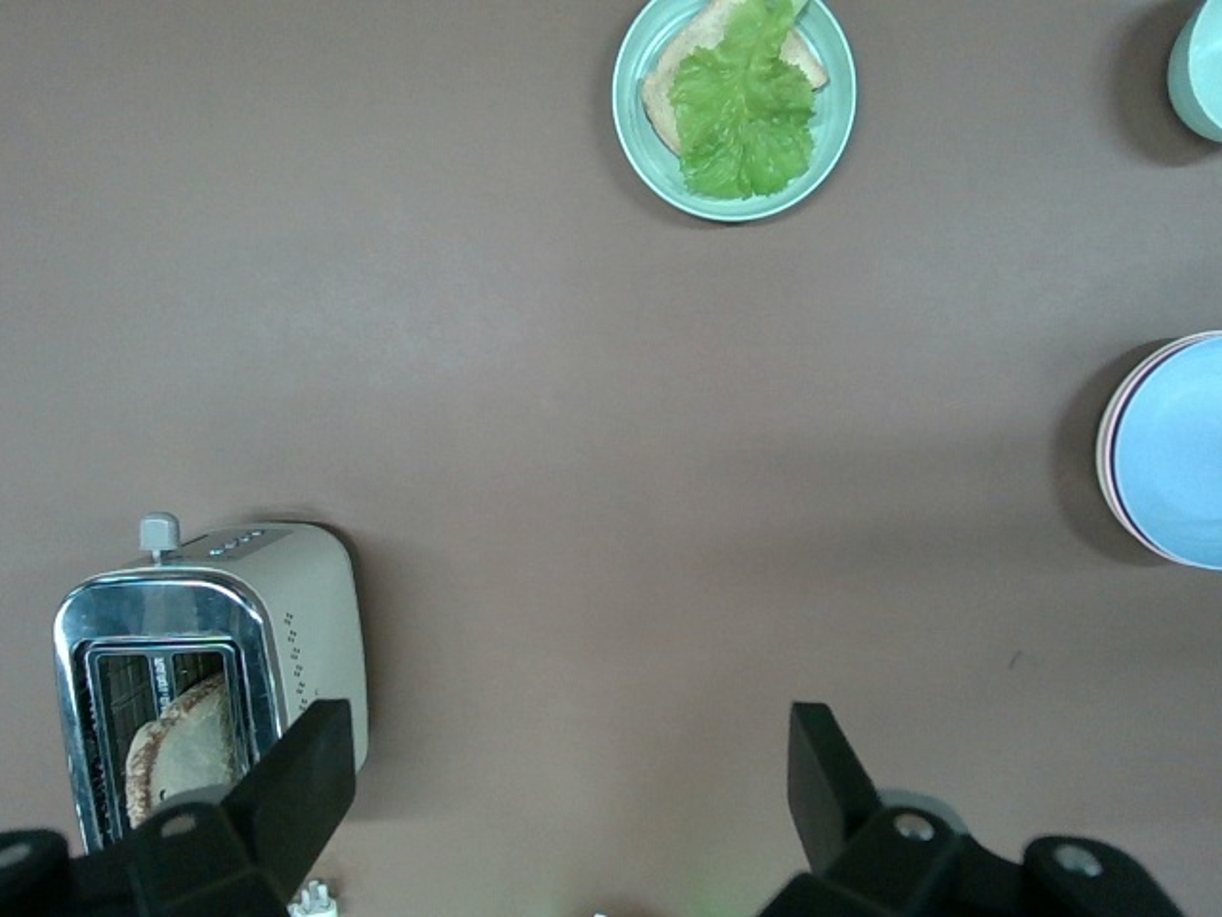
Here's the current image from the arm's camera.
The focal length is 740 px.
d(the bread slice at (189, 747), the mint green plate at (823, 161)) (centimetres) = 66.0
